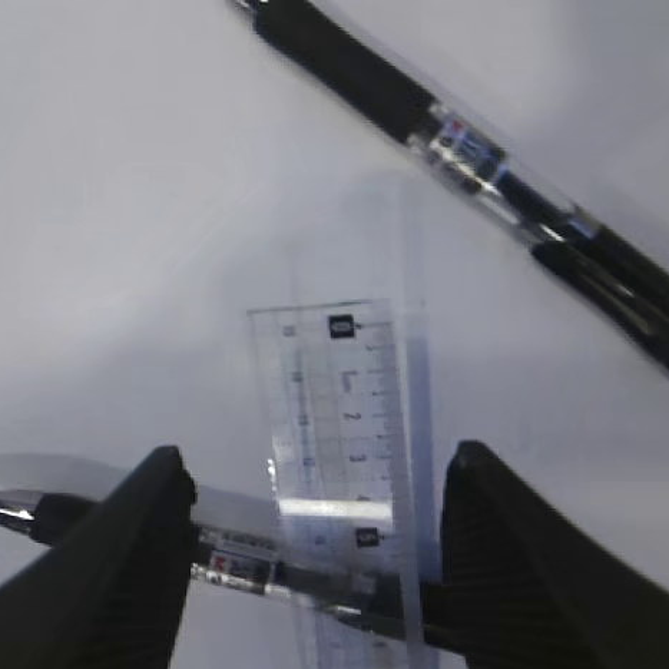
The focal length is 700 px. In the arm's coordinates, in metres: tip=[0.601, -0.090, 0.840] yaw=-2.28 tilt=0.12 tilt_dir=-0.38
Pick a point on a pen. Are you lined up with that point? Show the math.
Pen: at (215, 557)
Where the gripper would land: (314, 398)
Offset right in the image: about -0.022 m
Offset up in the image: about -0.043 m
Image right, in the arm's axes = (cos(yaw), sin(yaw)) = (cos(-2.28), sin(-2.28)) = (-0.651, -0.759)
Image up, in the arm's axes = (-sin(yaw), cos(yaw)) = (0.759, -0.651)
Move = offset right * image right + offset up * image up = -0.022 * (-0.651, -0.759) + (-0.043) * (0.759, -0.651) = (-0.018, 0.045) m
New position = tip + move = (0.601, -0.090) + (-0.018, 0.045) = (0.583, -0.045) m
Length of the move = sqrt((-0.018)^2 + 0.045^2) = 0.048 m
Lined up (within 0.02 m)? 0.048 >= 0.02, so no
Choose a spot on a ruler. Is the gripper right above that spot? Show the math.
Ruler: at (341, 473)
Where the gripper would land: (314, 398)
Offset right in the image: about 0.006 m
Offset up in the image: about -0.018 m
Image right, in the arm's axes = (cos(yaw), sin(yaw)) = (cos(-2.28), sin(-2.28)) = (-0.651, -0.759)
Image up, in the arm's axes = (-sin(yaw), cos(yaw)) = (0.759, -0.651)
Move = offset right * image right + offset up * image up = 0.006 * (-0.651, -0.759) + (-0.018) * (0.759, -0.651) = (-0.018, 0.007) m
New position = tip + move = (0.601, -0.090) + (-0.018, 0.007) = (0.583, -0.083) m
Length of the move = sqrt((-0.018)^2 + 0.007^2) = 0.019 m
Lined up (within 0.02 m)? 0.019 < 0.02, so yes
